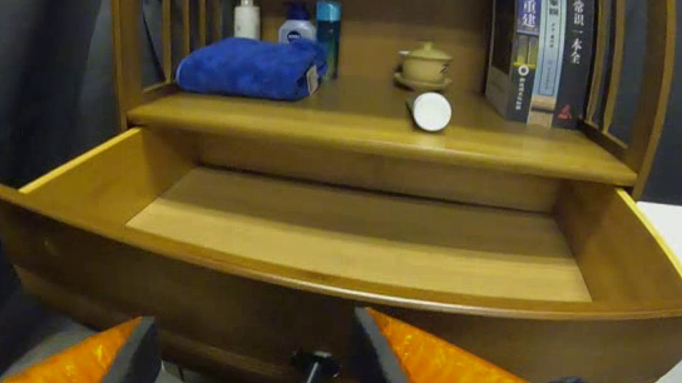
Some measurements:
Comparing how far the drawer at (356,245) and the wooden cabinet at (381,6) are from the camera, the farther is the wooden cabinet.
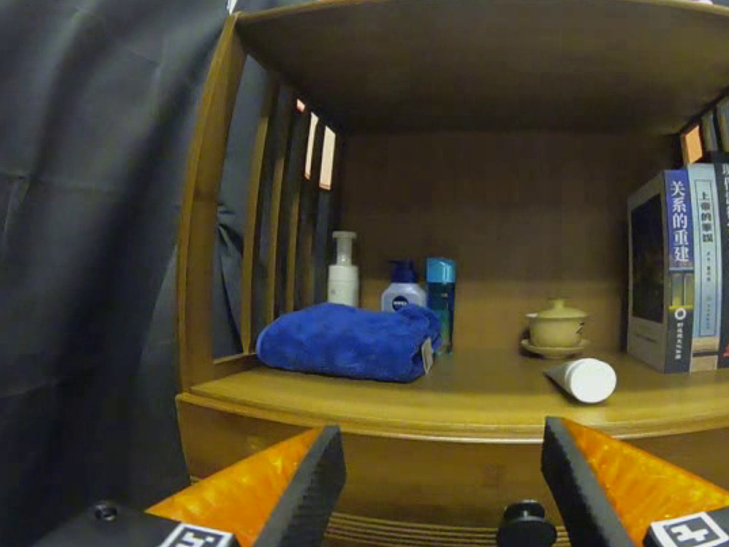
Comparing how far the cabinet at (515,291) and the countertop at (501,405) are from the camera, the farther is the cabinet.
